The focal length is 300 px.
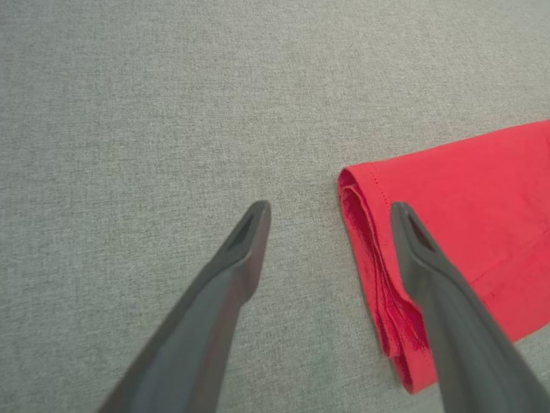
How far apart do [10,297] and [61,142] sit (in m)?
0.085

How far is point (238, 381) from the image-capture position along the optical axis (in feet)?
0.532

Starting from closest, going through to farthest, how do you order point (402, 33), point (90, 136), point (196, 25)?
point (90, 136), point (196, 25), point (402, 33)

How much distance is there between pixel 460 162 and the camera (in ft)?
0.676

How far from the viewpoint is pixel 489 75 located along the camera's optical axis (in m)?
0.252

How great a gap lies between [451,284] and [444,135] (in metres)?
0.191

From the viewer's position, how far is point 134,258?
17.1cm

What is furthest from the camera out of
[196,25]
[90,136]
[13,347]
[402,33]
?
[402,33]

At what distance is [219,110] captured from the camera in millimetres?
205

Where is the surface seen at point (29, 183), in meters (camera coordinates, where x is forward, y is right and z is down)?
(0.179, -0.132, -0.013)

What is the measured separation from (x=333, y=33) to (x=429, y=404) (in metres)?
0.282

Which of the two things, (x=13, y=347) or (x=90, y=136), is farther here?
(x=90, y=136)

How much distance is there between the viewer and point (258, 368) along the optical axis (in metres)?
0.165

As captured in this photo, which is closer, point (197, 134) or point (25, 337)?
point (25, 337)

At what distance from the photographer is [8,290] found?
0.162 m

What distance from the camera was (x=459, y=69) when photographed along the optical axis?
0.248 m

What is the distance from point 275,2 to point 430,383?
0.999 ft

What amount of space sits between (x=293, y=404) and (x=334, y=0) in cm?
31.9

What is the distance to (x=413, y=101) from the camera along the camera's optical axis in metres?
0.227

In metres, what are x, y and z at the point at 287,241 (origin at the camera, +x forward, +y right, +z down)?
(0.182, 0.008, 0.021)

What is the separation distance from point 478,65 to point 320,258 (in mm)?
247

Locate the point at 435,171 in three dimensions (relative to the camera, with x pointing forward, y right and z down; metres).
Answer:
(0.202, 0.115, -0.025)

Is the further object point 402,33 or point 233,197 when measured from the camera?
point 402,33
